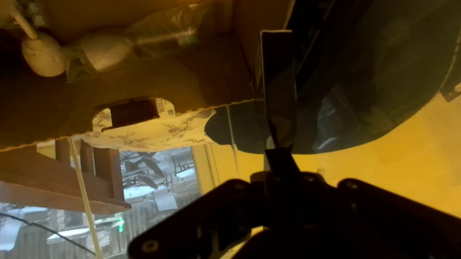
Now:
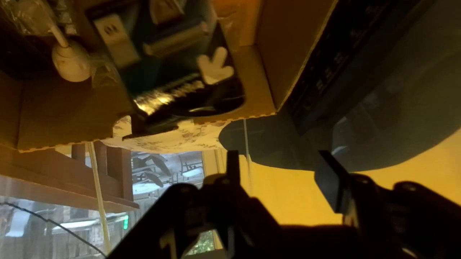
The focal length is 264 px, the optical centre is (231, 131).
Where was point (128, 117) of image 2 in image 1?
[107, 110]
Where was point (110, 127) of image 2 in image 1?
[89, 121]
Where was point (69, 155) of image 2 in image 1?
[53, 157]
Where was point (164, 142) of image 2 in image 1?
[151, 139]
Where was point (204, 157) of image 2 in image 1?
[194, 154]
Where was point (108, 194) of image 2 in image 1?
[98, 195]
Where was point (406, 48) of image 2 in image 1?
[375, 17]
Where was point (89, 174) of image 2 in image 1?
[76, 175]
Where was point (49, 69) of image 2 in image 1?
[21, 65]
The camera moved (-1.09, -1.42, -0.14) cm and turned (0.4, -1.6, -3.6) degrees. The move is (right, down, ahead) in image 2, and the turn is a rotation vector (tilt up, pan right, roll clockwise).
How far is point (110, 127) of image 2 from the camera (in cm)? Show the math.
Match in image 1: (89, 121)
Lens distortion: small
Without the rotation = (89, 121) rotated by (-0.4, 1.6, 3.6) degrees = (99, 114)
Shift in y = 114 - 127 = -13 px
Pixels from centre = 114 - 131 = -17 px
Depth = (focal length × move down - pixels from centre × move ahead) / shift = (264 × (-1.42) - (-17) × (-0.14)) / (-13) = (-374.88 - 2.38) / (-13) = -377.26 / (-13) = 29.0 cm
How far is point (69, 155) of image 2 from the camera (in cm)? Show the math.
Match in image 1: (53, 157)
Lens distortion: small
Without the rotation = (53, 157) rotated by (-0.4, 1.6, 3.6) degrees = (62, 148)
Shift in x = 62 - 69 = -7 px, too small to triangulate
Depth ≈ 43.6 cm
